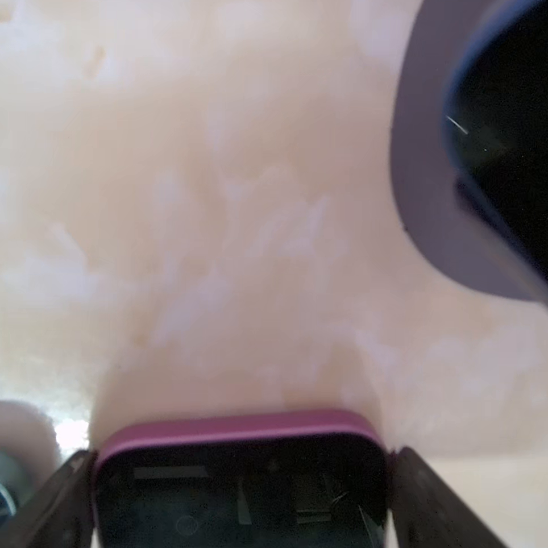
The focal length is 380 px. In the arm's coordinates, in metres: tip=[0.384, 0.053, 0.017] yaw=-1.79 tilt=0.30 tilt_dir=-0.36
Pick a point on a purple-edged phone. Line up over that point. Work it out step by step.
Purple-edged phone: pixel (246, 502)
Spot straight below the gripper: (236, 471)
Gap right in the picture ≈ 0.002 m
Gap up in the picture ≈ -0.004 m
Picture right, in the arm's axes = (cos(yaw), sin(yaw)) = (cos(-1.79), sin(-1.79)) = (-0.217, -0.976)
Picture up, in the arm's axes = (-sin(yaw), cos(yaw)) = (0.976, -0.217)
Move = gap right × picture right + gap up × picture up = 0.002 × (-0.217, -0.976) + (-0.004) × (0.976, -0.217) = (-0.004, -0.001) m
Target = tip + move = (0.384, 0.053) + (-0.004, -0.001) = (0.380, 0.052) m
Length of the move = √((-0.004)² + (-0.001)²) = 0.004 m
Lined up before moving (within 0.02 m)? 0.004 < 0.02, so yes
